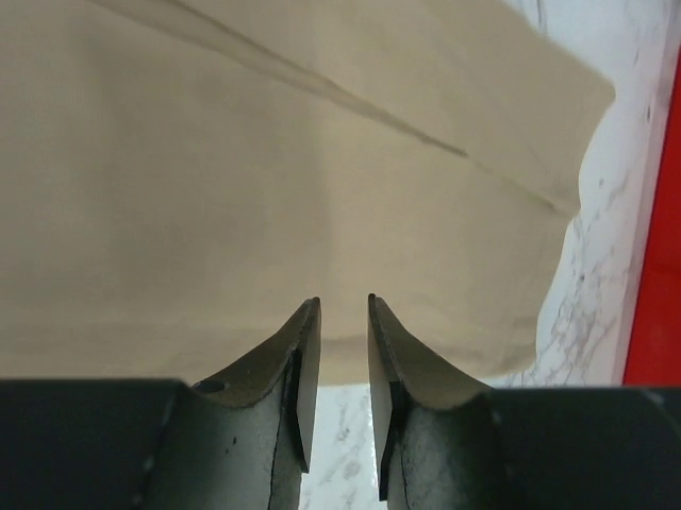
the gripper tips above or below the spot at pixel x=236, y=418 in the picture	Above
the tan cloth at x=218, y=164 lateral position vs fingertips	Left by 49 mm
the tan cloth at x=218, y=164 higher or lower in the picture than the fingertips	Higher
